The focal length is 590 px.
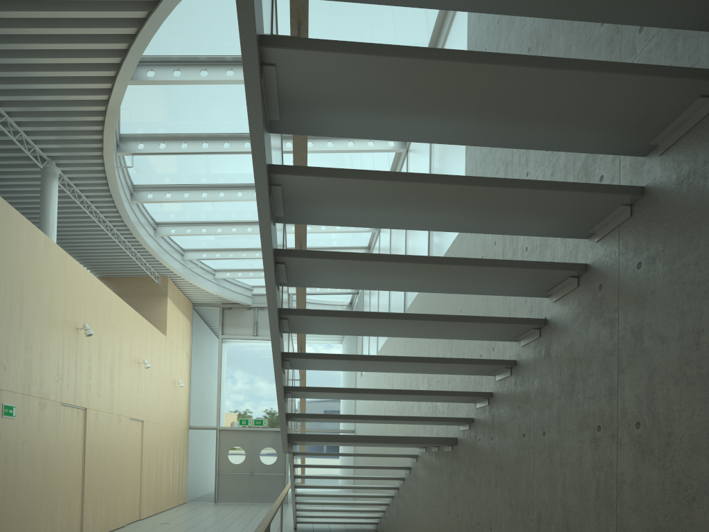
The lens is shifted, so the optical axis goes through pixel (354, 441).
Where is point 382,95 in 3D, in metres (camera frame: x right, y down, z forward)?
(0.10, -1.19, 2.02)

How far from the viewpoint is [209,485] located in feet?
54.9

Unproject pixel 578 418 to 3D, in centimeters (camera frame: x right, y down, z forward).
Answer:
(111, -12, 292)

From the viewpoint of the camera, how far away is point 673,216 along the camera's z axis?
219 cm

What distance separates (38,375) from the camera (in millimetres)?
7320

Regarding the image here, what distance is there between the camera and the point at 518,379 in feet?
12.4

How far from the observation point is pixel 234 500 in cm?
1682

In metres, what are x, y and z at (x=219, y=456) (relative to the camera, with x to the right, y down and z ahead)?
(-3.85, 0.40, 16.81)

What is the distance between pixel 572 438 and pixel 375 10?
5509 mm

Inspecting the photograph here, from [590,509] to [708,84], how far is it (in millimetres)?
1718

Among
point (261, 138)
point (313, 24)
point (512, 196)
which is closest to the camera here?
point (261, 138)

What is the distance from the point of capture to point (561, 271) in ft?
9.46

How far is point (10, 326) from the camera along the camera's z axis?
6.62 meters

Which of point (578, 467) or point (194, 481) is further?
point (194, 481)

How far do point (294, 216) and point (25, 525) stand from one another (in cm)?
608

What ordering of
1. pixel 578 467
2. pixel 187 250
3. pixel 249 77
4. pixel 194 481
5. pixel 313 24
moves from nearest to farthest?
pixel 249 77, pixel 578 467, pixel 313 24, pixel 187 250, pixel 194 481

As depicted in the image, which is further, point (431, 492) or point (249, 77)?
point (431, 492)

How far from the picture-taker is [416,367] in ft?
13.0

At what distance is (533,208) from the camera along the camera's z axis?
8.30 feet

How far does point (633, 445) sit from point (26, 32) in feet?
21.1

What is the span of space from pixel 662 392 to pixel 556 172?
1661 mm

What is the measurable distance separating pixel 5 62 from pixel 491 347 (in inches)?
223

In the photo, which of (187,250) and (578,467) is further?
(187,250)
